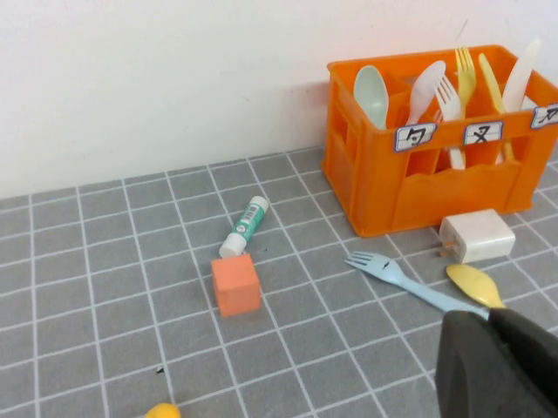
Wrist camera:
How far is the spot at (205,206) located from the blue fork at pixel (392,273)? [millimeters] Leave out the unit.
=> 218
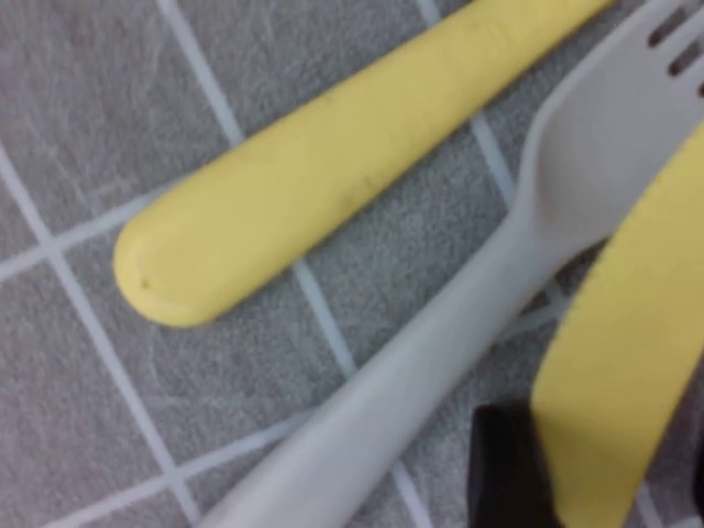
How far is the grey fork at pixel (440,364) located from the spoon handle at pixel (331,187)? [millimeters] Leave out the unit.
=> 35
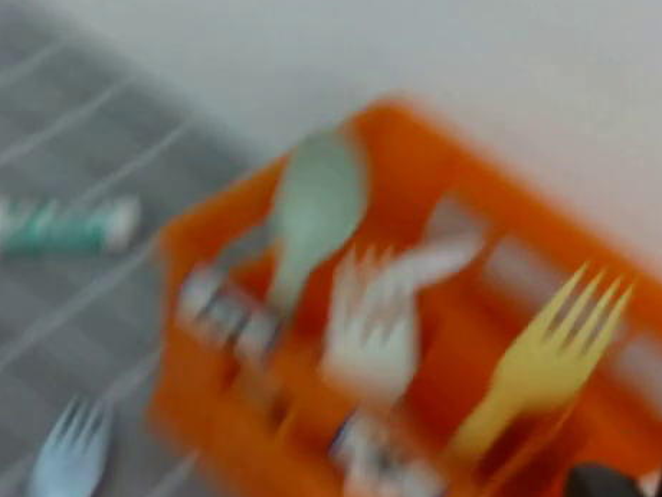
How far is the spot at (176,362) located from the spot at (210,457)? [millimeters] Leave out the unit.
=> 56
